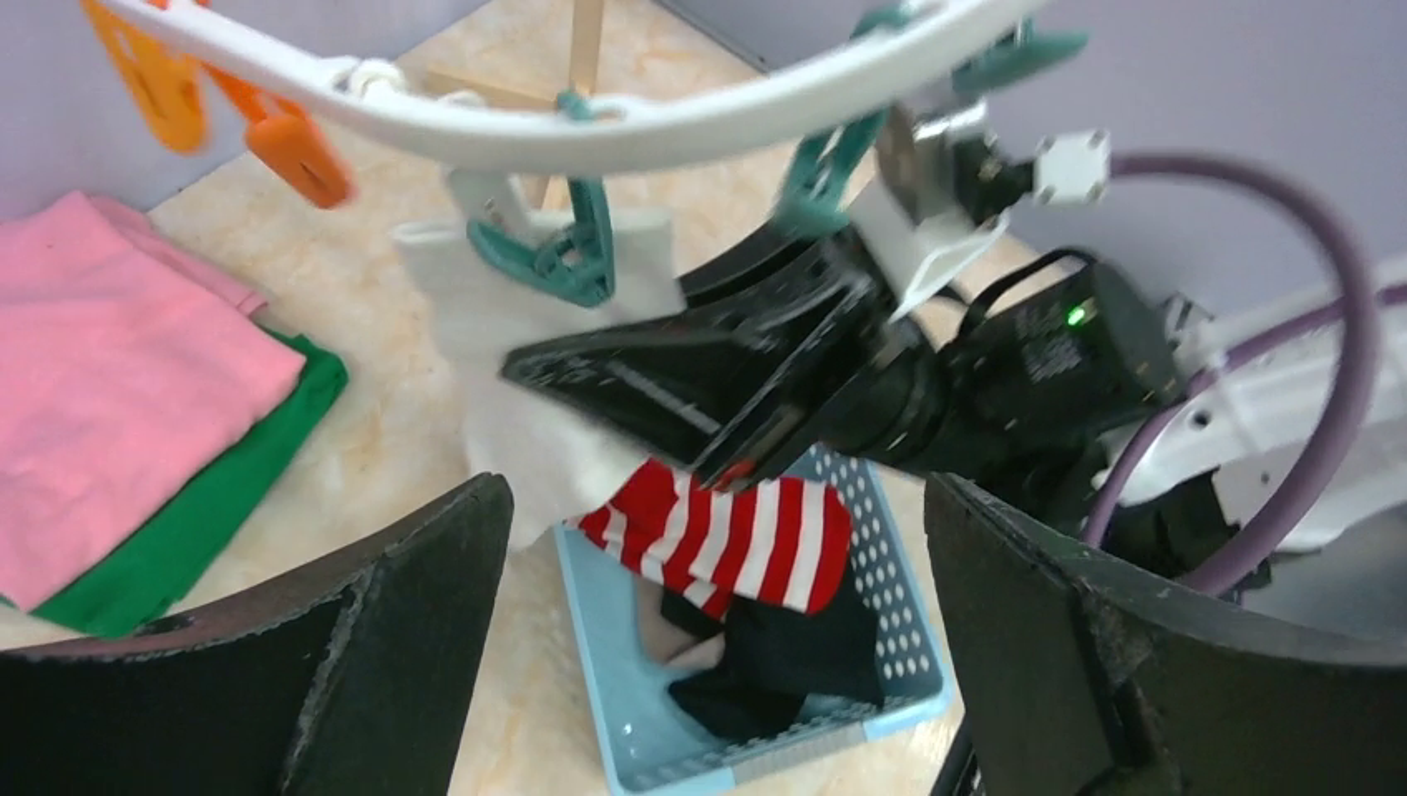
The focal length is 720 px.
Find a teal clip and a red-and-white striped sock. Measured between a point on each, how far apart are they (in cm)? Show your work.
Teal clip: pixel (569, 266), depth ≈ 21.3 cm
Red-and-white striped sock: pixel (754, 543), depth ≈ 44.1 cm
Difference in the image plane ≈ 14.5 cm
Depth difference = 44.1 - 21.3 = 22.8 cm
Distance = sqrt(difference in the image plane^2 + depth difference^2) = sqrt(14.5^2 + 22.8^2) = 27.0 cm
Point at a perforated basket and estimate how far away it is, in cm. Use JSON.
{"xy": [661, 758], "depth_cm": 44.4}
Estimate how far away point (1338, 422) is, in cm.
23.3
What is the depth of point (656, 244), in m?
0.225
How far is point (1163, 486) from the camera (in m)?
0.317
